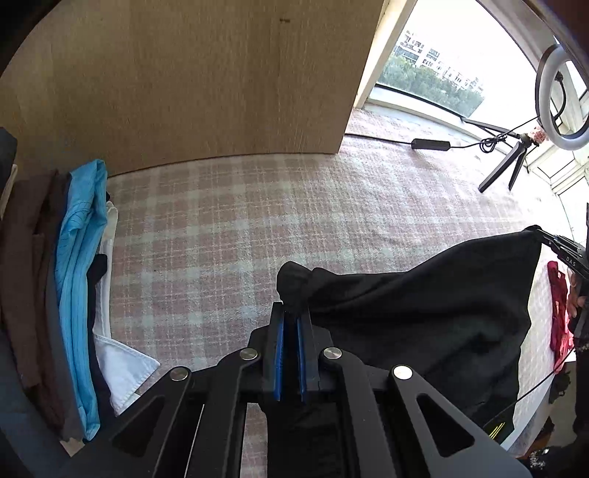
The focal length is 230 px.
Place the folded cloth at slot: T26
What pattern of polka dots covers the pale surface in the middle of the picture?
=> The pale surface has a plaid check pattern, not polka dots.
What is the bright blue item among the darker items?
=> It is a piece of folded blue cloth.
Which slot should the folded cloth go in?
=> Slot T26
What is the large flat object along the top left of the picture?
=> It is a light brown wooden panel.
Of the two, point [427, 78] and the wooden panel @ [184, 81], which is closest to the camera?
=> wooden panel @ [184, 81]
